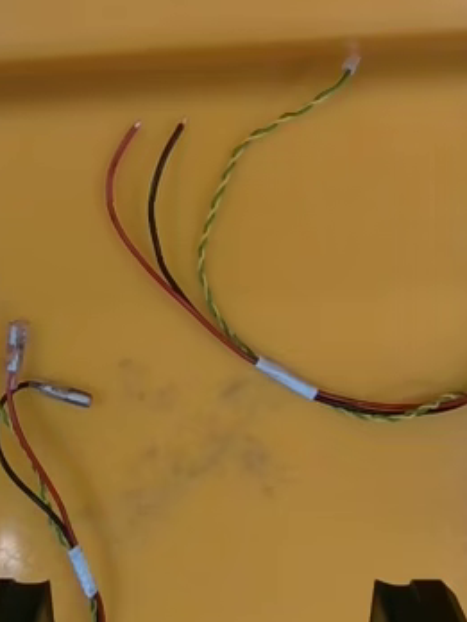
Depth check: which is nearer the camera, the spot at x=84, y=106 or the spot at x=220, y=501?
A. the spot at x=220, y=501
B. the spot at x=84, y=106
B

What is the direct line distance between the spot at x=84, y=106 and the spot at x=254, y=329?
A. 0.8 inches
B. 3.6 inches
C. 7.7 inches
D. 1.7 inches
B

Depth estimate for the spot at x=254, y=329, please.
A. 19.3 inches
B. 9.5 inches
B

